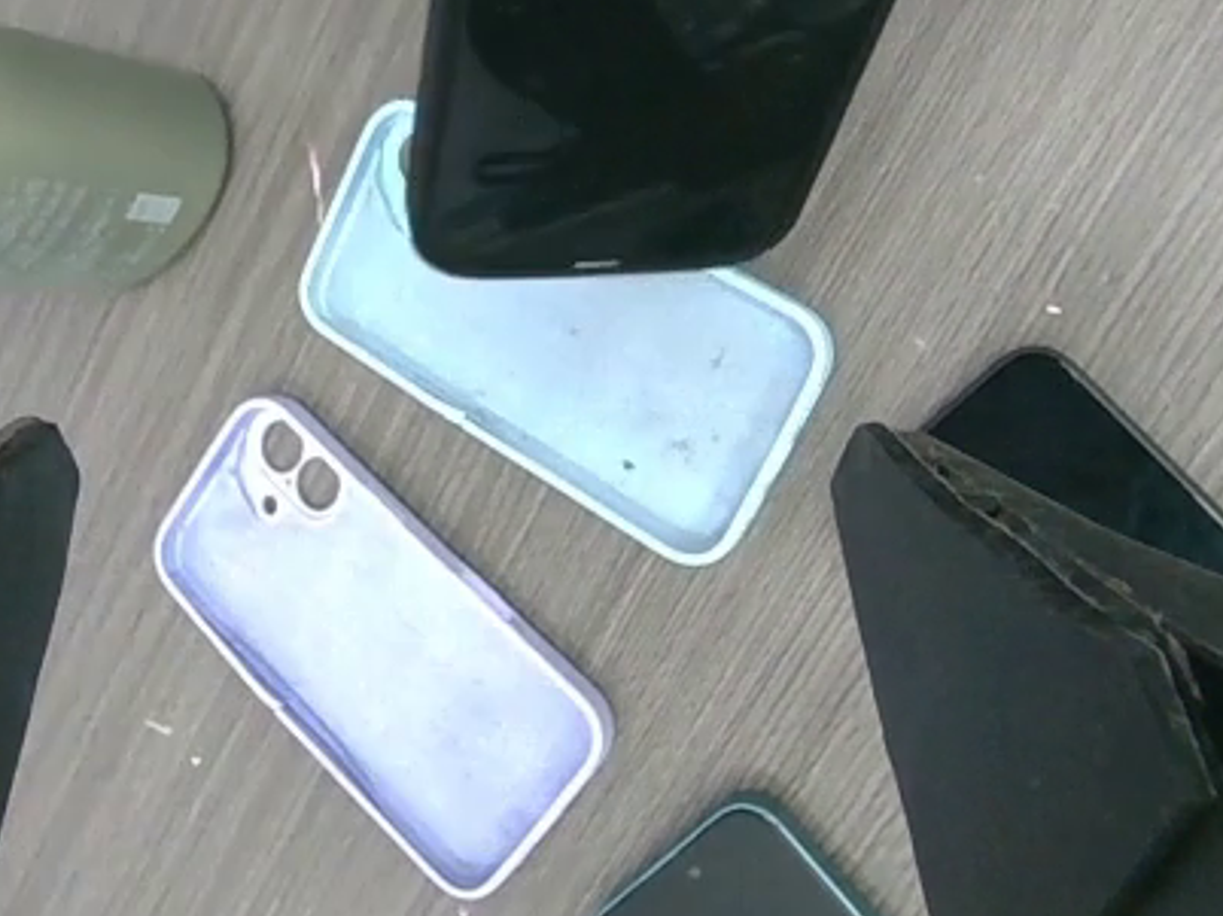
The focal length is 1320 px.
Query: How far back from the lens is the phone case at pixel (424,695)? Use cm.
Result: ~38.7cm.
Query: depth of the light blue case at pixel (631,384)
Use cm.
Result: ~36.1cm.
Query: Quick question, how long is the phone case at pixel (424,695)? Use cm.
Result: ~15.4cm.
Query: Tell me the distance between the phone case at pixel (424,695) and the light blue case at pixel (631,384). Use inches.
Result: ~4.5in.
